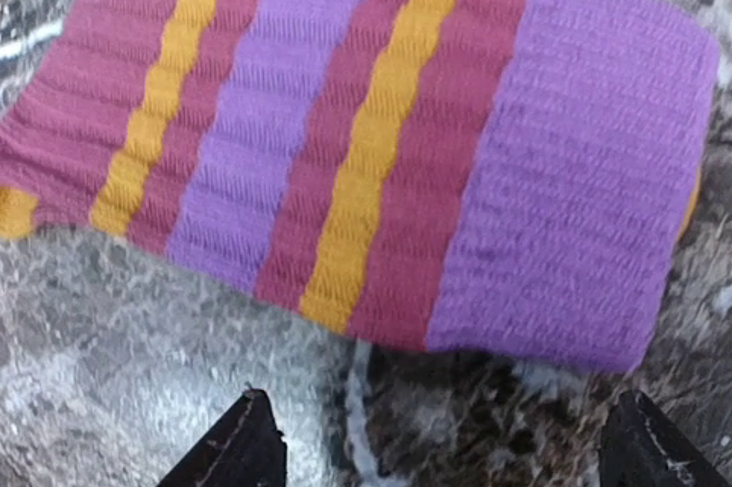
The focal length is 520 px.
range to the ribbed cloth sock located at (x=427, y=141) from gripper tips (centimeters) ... 5.1
